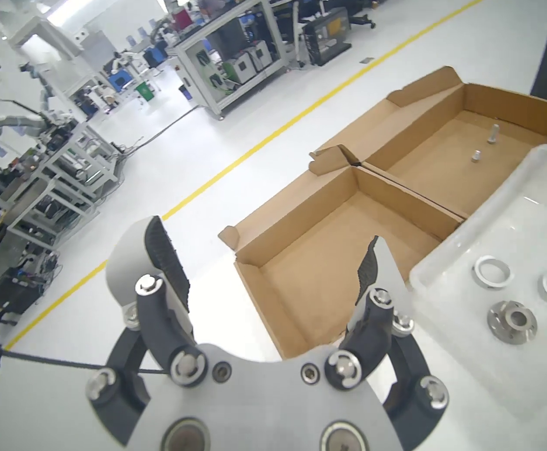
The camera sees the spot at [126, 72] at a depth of 5.75m.
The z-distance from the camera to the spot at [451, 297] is 0.30m.
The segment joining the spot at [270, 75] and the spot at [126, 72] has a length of 5.71m.
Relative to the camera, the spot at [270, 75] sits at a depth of 2.94m.
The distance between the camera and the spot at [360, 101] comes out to 1.82m.
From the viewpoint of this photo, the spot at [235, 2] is 2.29m away.
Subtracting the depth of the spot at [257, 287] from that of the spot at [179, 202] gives 1.69m.
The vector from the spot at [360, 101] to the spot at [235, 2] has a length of 2.03m.
